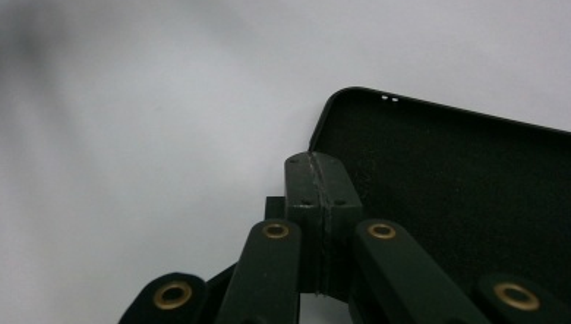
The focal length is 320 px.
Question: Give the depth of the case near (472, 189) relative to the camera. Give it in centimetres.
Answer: It's 10.3cm away.

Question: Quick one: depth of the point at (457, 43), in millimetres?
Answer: I'd estimate 148mm.

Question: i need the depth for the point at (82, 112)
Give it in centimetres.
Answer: About 14.8cm.

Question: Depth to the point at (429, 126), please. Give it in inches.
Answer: Somewhere near 4.6in.

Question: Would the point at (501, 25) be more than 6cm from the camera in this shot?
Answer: yes

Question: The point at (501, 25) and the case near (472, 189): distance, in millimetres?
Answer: Straight line: 98mm.

